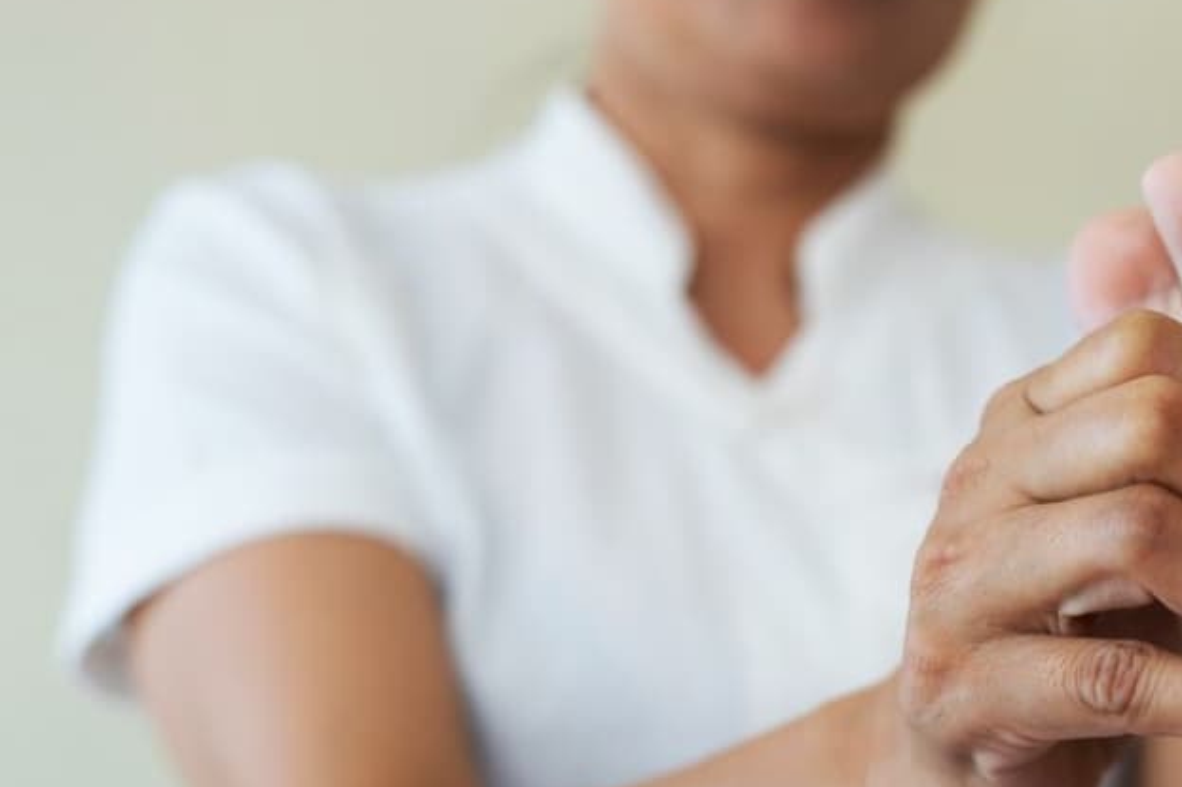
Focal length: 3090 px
[request] I want to know how far the shirt collar located at [661, 228] is from the camera. Reply in plain English.
[reply] That's 114 cm.
